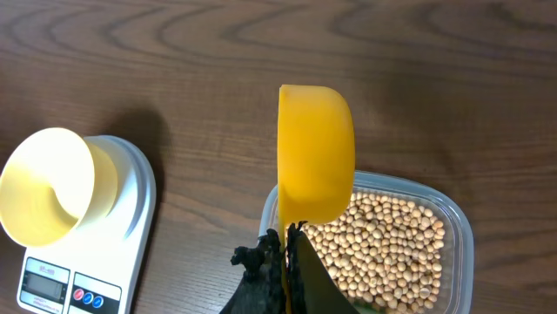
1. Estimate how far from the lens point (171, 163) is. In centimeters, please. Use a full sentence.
The depth of point (171, 163) is 34.7 cm.
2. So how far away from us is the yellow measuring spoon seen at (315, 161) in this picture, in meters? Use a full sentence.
The estimated depth of the yellow measuring spoon seen at (315, 161) from the camera is 0.094 m.
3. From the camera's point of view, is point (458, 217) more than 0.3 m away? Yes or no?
no
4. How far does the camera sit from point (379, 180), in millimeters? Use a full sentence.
The distance between the lens and point (379, 180) is 230 mm.
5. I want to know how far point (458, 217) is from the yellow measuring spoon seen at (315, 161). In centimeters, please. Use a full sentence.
The direct distance between point (458, 217) and the yellow measuring spoon seen at (315, 161) works out to 17.1 cm.
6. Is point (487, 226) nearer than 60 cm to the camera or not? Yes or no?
yes
